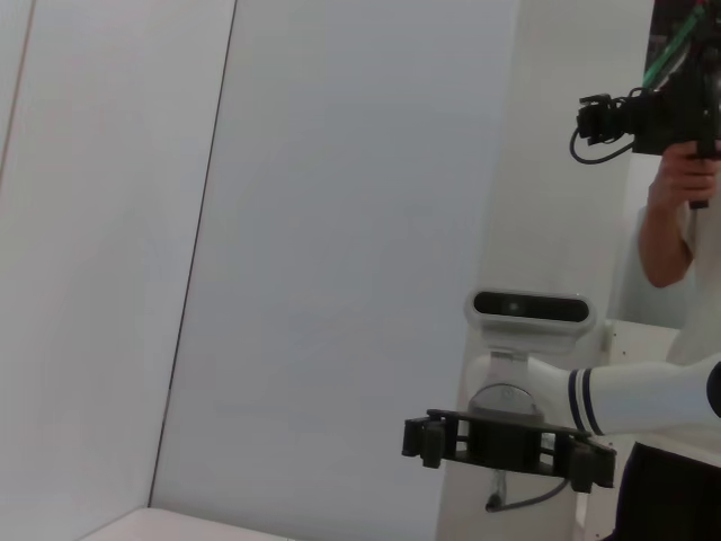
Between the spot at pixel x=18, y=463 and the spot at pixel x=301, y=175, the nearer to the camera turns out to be the spot at pixel x=18, y=463.
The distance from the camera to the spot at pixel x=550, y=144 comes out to 1.919 m.
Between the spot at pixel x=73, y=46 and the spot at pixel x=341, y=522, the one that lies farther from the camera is the spot at pixel x=341, y=522.
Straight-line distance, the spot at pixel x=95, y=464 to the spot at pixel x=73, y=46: 0.460 m.
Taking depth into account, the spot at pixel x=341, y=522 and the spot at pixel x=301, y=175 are 0.483 m apart.
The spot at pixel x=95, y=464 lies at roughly 0.798 m from the camera.
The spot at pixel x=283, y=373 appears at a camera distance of 0.961 m.
